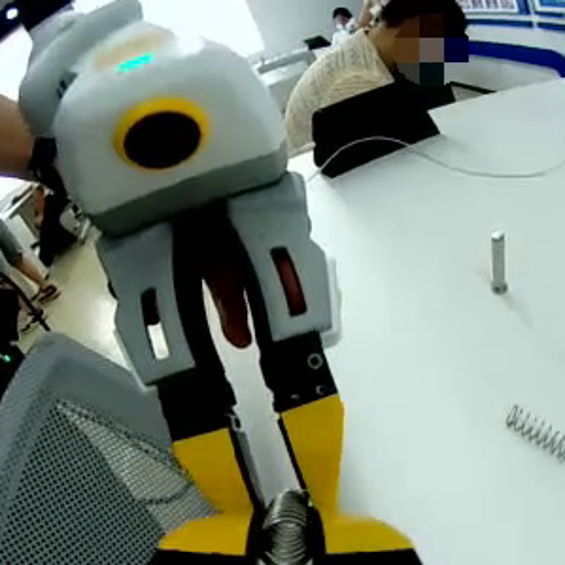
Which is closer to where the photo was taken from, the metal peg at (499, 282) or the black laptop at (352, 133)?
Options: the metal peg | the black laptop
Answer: the metal peg
